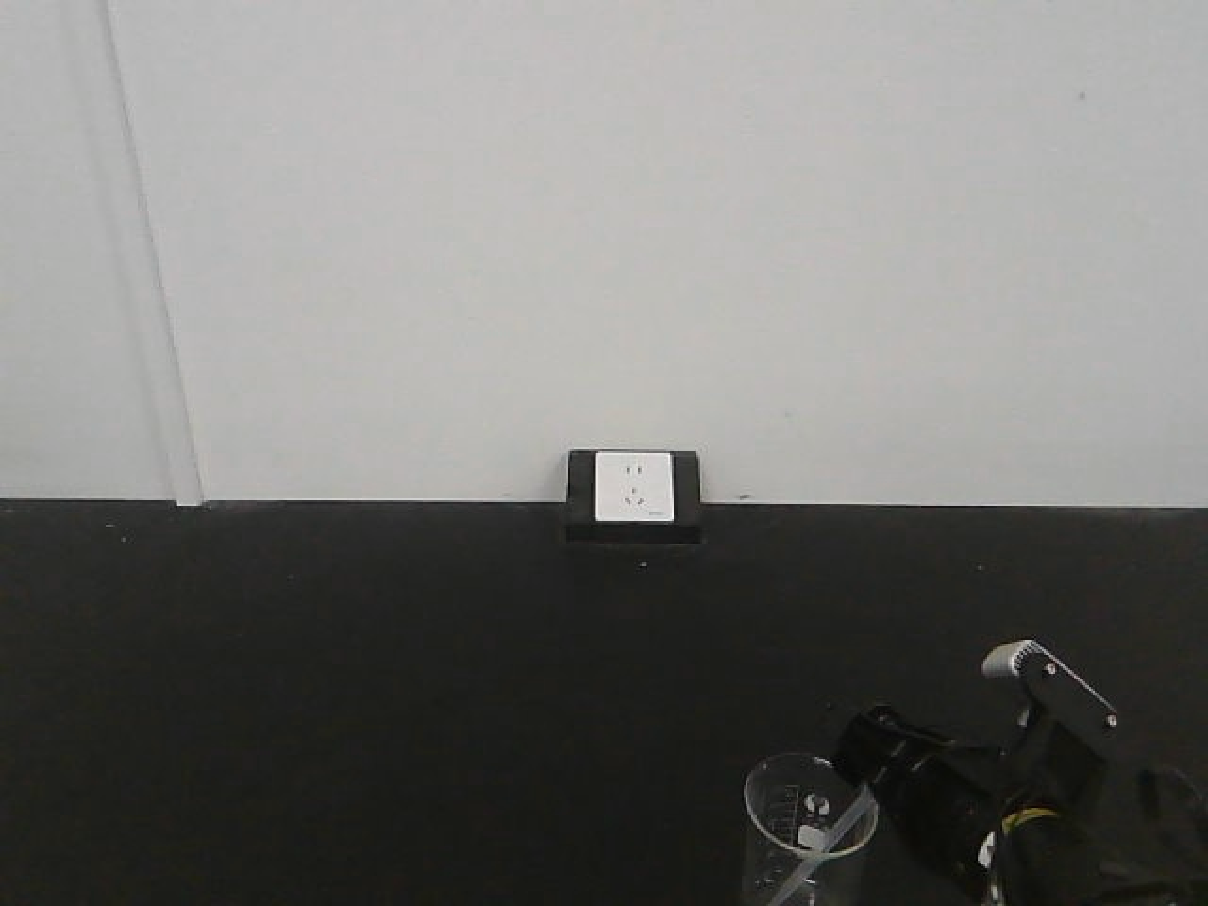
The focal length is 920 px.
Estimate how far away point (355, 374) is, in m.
1.017
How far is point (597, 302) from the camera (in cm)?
98.6
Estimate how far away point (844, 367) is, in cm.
100.6
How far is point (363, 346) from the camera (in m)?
1.001
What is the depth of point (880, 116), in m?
0.907
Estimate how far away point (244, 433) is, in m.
1.059
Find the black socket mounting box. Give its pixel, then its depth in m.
(687, 527), 0.990 m
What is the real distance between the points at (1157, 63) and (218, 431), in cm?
104.5
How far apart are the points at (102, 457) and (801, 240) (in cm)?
82.9
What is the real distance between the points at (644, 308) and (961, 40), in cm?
39.8
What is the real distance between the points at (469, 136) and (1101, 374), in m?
0.726
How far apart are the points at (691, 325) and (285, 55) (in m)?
0.481
